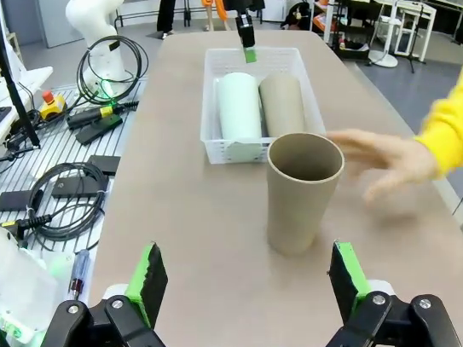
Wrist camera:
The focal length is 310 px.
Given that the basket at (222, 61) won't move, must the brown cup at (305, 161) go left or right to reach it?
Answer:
left
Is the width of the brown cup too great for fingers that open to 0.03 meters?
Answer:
Yes.
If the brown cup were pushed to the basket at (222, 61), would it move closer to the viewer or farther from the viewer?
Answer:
farther
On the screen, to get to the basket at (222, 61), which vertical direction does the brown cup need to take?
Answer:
up
